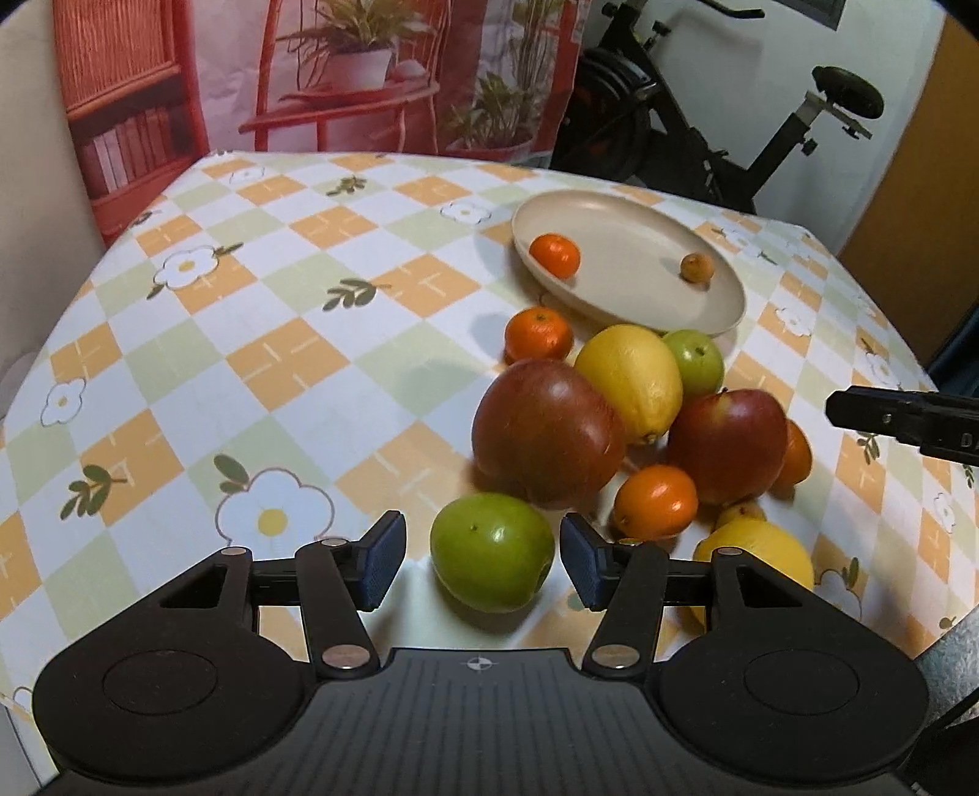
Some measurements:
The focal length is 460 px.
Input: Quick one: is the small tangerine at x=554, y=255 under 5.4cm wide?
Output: Yes.
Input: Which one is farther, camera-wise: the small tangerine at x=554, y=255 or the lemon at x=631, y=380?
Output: The small tangerine.
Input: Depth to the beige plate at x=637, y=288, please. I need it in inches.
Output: Roughly 13.1in.
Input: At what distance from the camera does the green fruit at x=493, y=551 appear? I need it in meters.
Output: Roughly 0.154m.
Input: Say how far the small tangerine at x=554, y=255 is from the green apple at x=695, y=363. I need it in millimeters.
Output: Roughly 124mm.
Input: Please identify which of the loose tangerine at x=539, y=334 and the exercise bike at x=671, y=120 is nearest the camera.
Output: The loose tangerine.
